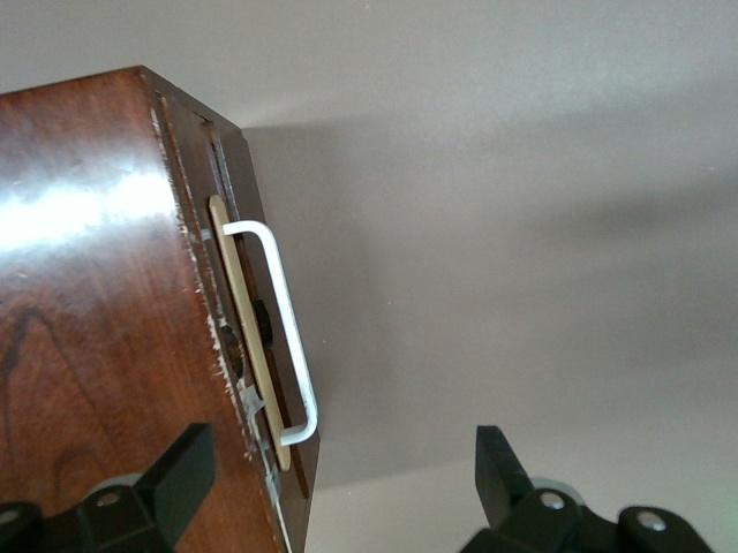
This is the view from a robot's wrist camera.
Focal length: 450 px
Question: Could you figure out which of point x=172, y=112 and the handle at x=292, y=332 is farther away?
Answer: That's the handle at x=292, y=332.

